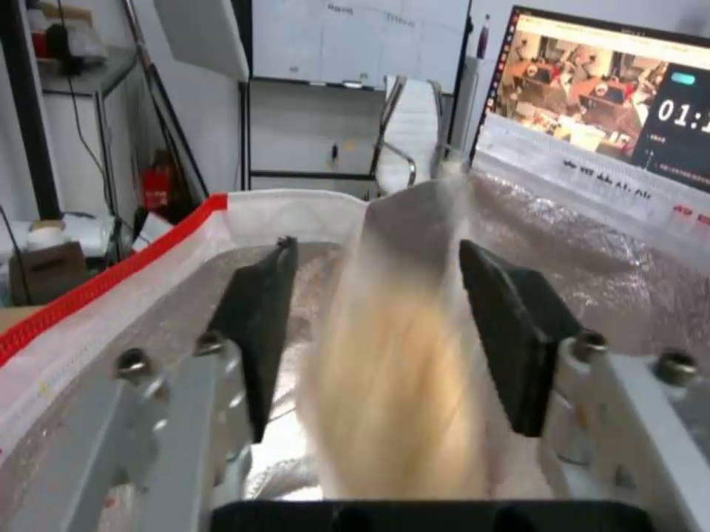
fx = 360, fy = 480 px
Question: I need to know: is point (x=544, y=85) over 7.8 feet from the camera? Yes or no?
Answer: no

Question: Identify whichever of point (x=27, y=108) and point (x=137, y=47) lies farther from the camera.
Answer: point (x=137, y=47)

Question: Report the depth value at point (x=217, y=121). A rough figure will do.
Answer: 9 feet

Question: In this image, is point (x=539, y=222) over 0.37 feet away from the camera? Yes or no?
Answer: yes

Question: Point (x=480, y=52) is how far from the camera? A rough figure will do.
Answer: 11 feet

Question: What's the camera's distance to point (x=394, y=50)? A rough figure will do.
Answer: 9 feet

